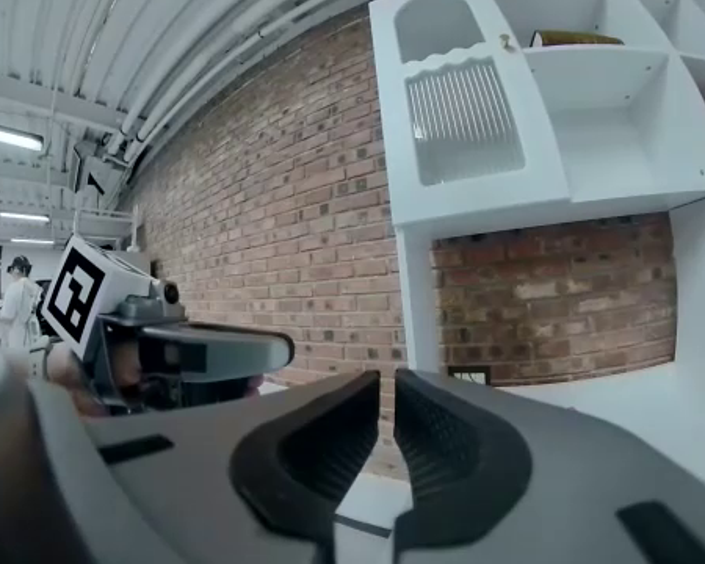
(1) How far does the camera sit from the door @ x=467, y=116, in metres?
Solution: 0.326
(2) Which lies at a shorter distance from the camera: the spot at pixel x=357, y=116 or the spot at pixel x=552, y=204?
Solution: spot at pixel x=552, y=204
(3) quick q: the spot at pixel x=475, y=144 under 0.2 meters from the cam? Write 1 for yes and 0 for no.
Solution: 0
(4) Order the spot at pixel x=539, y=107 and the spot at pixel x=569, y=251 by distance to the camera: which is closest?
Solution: spot at pixel x=539, y=107
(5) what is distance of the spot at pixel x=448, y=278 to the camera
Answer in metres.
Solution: 0.649
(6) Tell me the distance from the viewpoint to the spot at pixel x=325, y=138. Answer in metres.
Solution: 0.836
